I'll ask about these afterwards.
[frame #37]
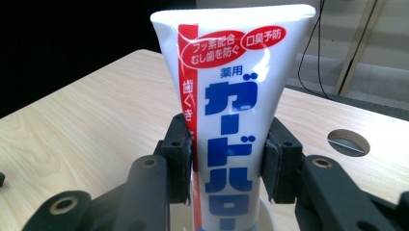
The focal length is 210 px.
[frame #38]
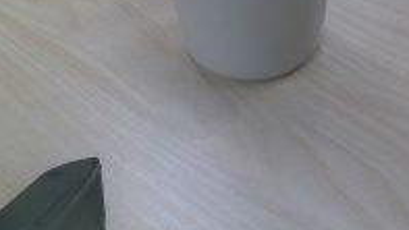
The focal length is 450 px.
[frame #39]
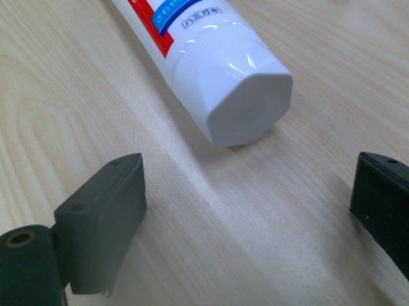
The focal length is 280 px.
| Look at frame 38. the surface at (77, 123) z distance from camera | 22 centimeters |
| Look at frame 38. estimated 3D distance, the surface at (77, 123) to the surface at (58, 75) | 3 centimeters |
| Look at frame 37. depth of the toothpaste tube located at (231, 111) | 8 centimeters |
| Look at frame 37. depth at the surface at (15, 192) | 29 centimeters |
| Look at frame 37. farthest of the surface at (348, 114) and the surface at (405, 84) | the surface at (405, 84) |
